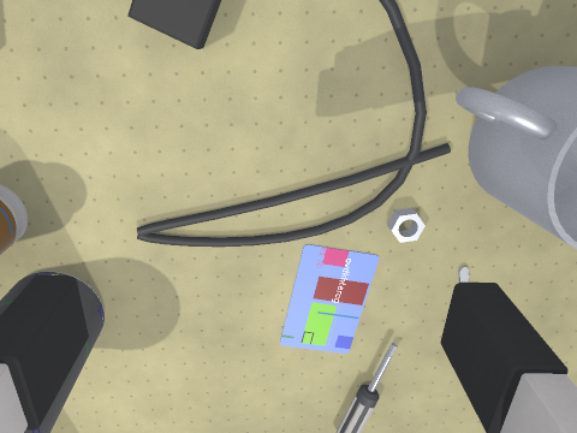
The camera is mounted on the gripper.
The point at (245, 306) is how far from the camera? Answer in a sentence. Along the camera's viewing axis, the point at (245, 306) is 306 mm out.
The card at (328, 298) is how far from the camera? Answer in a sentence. Along the camera's viewing axis, the card at (328, 298) is 309 mm out.
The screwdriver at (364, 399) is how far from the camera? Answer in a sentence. Along the camera's viewing axis, the screwdriver at (364, 399) is 330 mm out.
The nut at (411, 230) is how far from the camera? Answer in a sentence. Along the camera's viewing axis, the nut at (411, 230) is 289 mm out.
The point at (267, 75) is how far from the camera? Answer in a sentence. Along the camera's viewing axis, the point at (267, 75) is 247 mm out.
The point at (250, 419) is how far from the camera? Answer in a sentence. Along the camera's viewing axis, the point at (250, 419) is 348 mm out.
